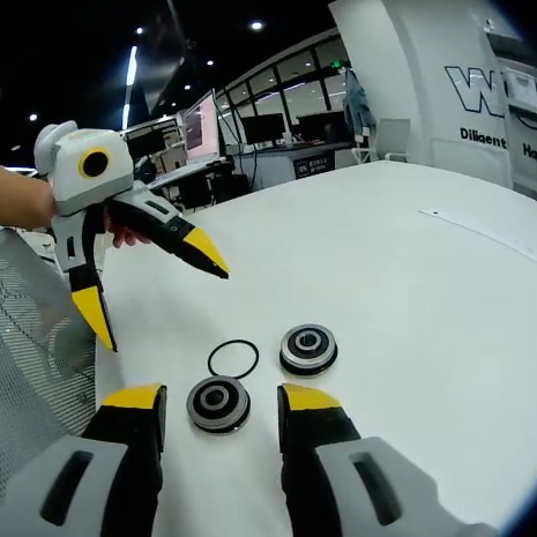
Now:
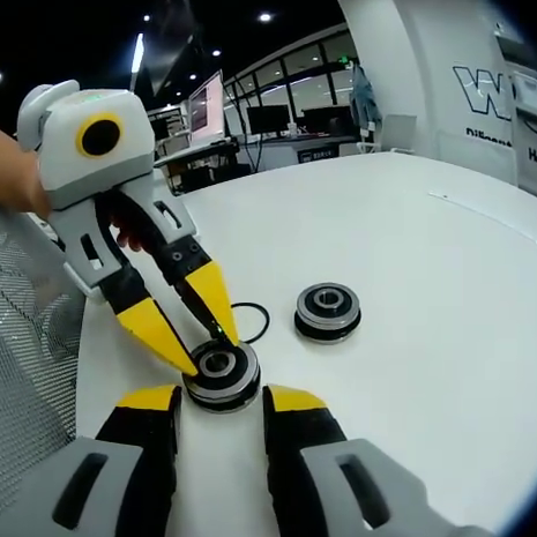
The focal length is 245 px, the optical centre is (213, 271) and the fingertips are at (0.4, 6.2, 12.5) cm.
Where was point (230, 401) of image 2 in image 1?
[227, 427]
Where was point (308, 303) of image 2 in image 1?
[291, 345]
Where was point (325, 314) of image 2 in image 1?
[305, 355]
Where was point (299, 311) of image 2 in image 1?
[283, 352]
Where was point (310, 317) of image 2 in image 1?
[292, 358]
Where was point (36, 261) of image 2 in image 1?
[38, 284]
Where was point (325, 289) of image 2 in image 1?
[305, 331]
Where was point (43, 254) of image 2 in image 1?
[45, 279]
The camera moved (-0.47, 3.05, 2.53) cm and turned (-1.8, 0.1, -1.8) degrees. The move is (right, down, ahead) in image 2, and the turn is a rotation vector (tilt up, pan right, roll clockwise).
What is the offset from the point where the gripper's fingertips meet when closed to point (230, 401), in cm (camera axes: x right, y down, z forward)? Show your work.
Match in image 1: (227, 427)
Lens distortion: too large to triangulate
Estimated depth: about 11.0 cm
Right of the camera: about 0.8 cm
Down from the camera: about 6.5 cm
From the fingertips = (right, down, depth) - fingertips = (0.8, 6.5, 11.0) - (0.4, 6.2, 12.5) = (0.4, 0.3, -1.5) cm
Between the fingers? yes
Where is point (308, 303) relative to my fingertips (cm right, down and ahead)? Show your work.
Match in image 1: (291, 345)
Lens distortion: too large to triangulate
Estimated depth: about 14.8 cm
Right of the camera: about 6.1 cm
Down from the camera: about 2.0 cm
From the fingertips = (right, down, depth) - fingertips = (6.1, 2.0, 14.8) - (0.4, 6.2, 12.5) = (5.7, -4.2, 2.3) cm
Between the fingers? no
